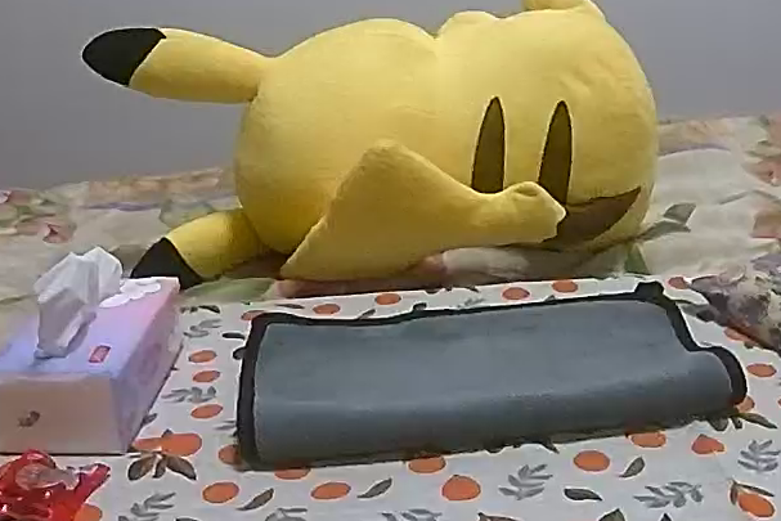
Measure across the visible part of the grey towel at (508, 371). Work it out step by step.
True span ≈ 30.5 cm
Endpoints: (241, 393), (729, 353)
Span in pixels = √((729 - 241)² + (393 - 353)²) = 490 px
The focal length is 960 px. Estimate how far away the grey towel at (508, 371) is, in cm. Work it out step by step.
Depth = focal length × true span / span in pixels = 960 × 30.5 / 490 = 59.8 cm
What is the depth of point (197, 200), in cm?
110.0
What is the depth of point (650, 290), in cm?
75.1
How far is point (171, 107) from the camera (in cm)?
185.2
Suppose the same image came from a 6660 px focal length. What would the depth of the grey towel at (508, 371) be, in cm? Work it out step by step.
Depth = focal length × true span / span in pixels = 6660 × 30.5 / 490 = 414.6 cm
